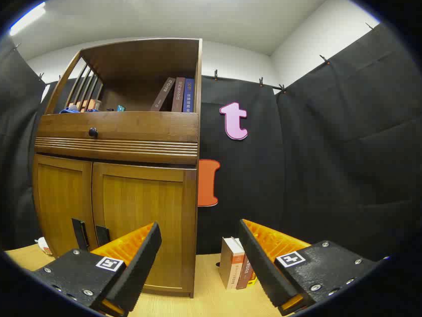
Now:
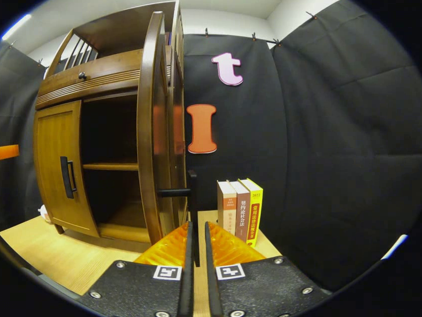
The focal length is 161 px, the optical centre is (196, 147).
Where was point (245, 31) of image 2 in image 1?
[251, 73]
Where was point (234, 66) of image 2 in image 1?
[240, 118]
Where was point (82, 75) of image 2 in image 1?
[93, 131]
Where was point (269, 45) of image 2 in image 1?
[274, 92]
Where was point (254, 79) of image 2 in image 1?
[258, 132]
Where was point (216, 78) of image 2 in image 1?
[222, 132]
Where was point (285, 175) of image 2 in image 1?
[279, 224]
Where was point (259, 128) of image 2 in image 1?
[259, 182]
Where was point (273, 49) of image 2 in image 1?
[277, 95]
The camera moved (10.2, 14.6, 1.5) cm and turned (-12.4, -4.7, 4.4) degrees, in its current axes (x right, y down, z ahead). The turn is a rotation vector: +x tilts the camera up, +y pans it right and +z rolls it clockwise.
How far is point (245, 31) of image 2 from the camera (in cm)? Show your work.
In image 1: (251, 73)
Lens distortion: too large to triangulate
Estimated depth ≈ 111.5 cm
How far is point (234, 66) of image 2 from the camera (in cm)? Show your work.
In image 1: (240, 118)
Lens distortion: too large to triangulate
Estimated depth ≈ 93.5 cm
